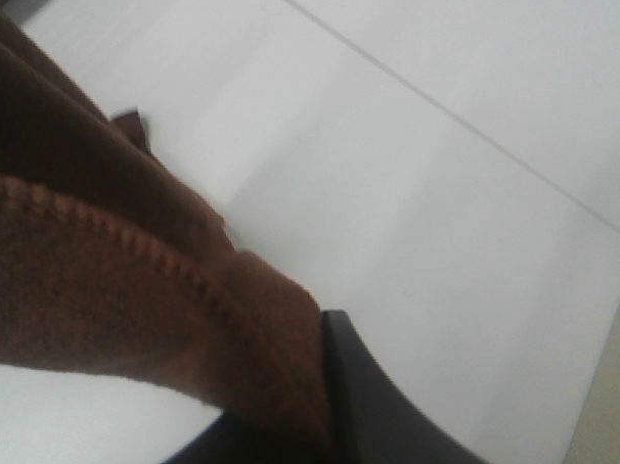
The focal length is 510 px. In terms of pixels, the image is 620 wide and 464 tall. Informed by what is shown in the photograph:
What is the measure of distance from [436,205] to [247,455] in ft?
1.581

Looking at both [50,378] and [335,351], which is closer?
[335,351]

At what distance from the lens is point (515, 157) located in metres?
0.545

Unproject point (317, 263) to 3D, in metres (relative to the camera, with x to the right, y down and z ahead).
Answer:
(0.008, 0.031, 0.501)

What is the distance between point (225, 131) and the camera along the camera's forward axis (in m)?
0.528

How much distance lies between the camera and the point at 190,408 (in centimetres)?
45.8

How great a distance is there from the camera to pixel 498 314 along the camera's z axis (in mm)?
502

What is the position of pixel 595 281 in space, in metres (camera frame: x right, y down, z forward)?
(0.287, 0.050, 0.518)

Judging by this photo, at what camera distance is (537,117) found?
0.556 meters

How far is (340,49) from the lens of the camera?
560 mm

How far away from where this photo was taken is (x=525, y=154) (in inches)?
21.46

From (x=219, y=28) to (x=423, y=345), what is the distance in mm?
394

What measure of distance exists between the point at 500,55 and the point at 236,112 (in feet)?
0.989

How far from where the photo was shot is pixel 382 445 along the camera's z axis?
6.9cm

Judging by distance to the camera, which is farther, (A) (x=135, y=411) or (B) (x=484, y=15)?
(B) (x=484, y=15)

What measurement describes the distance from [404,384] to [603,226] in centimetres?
26.7

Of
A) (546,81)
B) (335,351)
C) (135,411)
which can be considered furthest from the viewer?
(546,81)

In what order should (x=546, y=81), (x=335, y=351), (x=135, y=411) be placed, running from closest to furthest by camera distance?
1. (x=335, y=351)
2. (x=135, y=411)
3. (x=546, y=81)

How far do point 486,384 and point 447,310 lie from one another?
0.076 meters

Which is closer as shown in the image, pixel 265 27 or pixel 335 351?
pixel 335 351

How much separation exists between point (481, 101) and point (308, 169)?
20.6 centimetres

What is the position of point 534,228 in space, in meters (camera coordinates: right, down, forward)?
(0.231, -0.004, 0.527)

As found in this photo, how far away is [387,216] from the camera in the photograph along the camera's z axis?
1.701 feet
